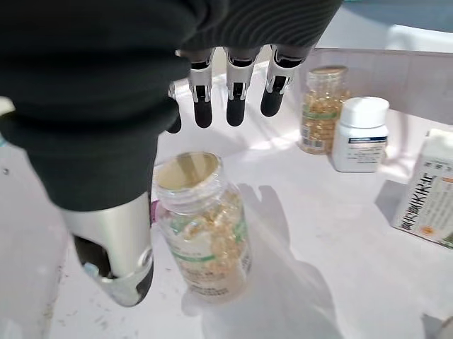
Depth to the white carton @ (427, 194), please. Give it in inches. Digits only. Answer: 5.6
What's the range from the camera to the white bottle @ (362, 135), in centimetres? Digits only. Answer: 20.7
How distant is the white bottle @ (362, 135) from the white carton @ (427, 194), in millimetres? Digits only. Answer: 82
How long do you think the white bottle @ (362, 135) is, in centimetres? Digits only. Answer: 7.5
